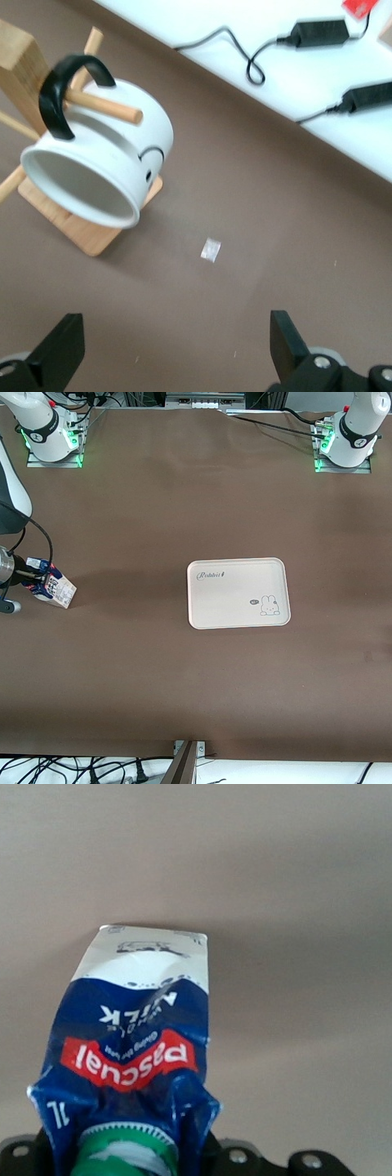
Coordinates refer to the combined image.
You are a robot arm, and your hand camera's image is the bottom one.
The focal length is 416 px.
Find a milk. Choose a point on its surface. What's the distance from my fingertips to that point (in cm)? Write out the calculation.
Where the fingertips would meet: pixel (130, 1119), depth: about 16.4 cm
Milk: pixel (134, 1031), depth: about 16.0 cm
Forward = object depth - fingertip depth = 16.0 - 16.4 = -0.4 cm
Right of the fingertips: about 0.2 cm
Down from the fingertips: about -3.5 cm
Straight-line distance = sqrt(forward^2 + right^2 + down^2) = sqrt((-0.4)^2 + 0.2^2 + (-3.5)^2) = 3.5 cm
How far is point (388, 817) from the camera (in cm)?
27.8
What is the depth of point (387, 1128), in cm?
36.8
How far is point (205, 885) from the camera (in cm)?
29.4
